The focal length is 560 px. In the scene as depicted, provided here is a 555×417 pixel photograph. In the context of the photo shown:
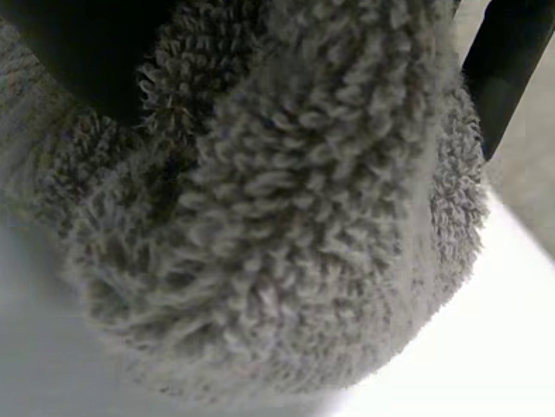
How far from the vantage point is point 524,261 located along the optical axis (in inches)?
18.99

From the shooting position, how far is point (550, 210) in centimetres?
58.7

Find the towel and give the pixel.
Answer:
(314, 145)

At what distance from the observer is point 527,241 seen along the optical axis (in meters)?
0.56

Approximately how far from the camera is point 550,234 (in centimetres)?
58.7
